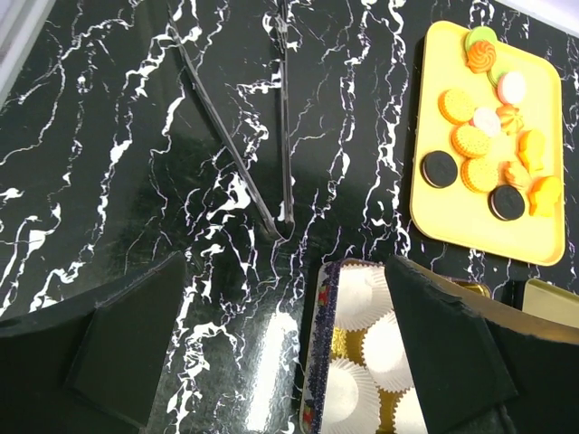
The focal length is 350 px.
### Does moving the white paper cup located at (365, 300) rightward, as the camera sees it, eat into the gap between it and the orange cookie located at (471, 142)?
yes

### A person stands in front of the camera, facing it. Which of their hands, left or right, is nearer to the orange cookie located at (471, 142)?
left

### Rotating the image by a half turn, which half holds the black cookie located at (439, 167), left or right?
left

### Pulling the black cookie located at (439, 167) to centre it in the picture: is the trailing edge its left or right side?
right

